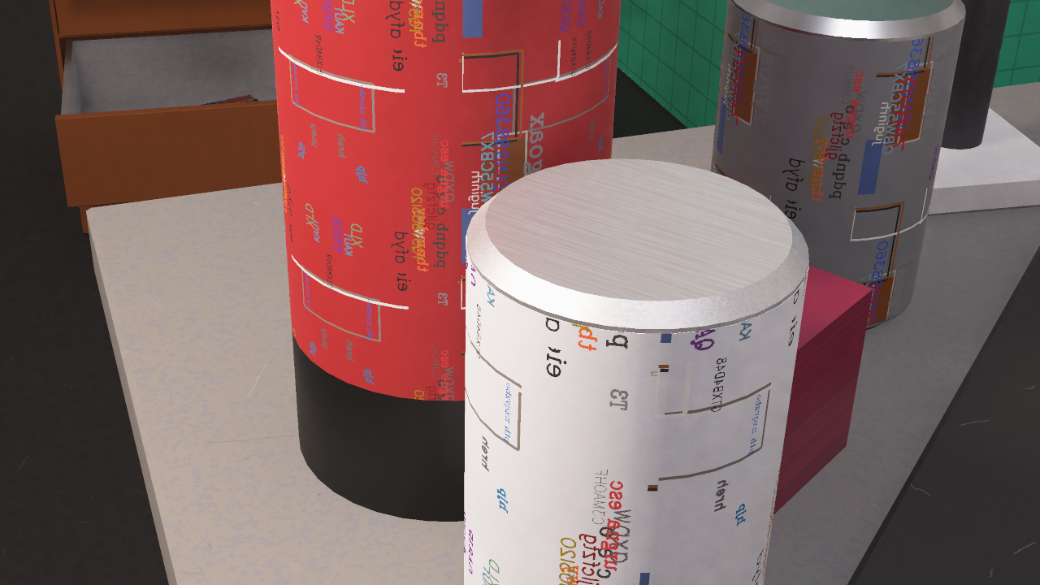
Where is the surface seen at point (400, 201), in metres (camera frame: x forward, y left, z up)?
(0.345, 0.029, 0.022)

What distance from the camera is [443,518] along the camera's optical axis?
0.393 metres

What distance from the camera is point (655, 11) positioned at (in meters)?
2.222

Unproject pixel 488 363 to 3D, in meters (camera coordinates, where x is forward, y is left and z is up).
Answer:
(0.305, 0.007, -0.015)

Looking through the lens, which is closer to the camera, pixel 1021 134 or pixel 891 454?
pixel 891 454

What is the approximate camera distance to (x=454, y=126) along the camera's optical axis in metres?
0.334

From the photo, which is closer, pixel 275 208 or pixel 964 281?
pixel 964 281

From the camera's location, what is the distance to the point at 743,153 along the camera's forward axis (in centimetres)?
46.2

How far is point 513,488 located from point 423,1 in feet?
0.359

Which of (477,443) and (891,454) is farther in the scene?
(891,454)

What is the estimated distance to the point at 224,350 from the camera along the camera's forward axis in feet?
1.525

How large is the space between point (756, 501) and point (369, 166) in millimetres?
119

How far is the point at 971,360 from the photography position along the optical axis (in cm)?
47.1

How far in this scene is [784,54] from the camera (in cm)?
43.6

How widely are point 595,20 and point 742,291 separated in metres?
0.088

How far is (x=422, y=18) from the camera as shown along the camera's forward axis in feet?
1.053

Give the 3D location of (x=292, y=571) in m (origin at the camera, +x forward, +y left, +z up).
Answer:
(0.374, 0.059, -0.073)

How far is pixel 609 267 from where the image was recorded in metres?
0.292

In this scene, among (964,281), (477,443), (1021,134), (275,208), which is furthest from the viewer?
(1021,134)

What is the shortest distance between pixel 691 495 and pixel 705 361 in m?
0.033

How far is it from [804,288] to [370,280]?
112 mm

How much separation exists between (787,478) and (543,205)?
128mm

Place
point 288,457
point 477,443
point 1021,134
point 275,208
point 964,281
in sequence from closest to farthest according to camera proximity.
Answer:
point 477,443
point 288,457
point 964,281
point 275,208
point 1021,134
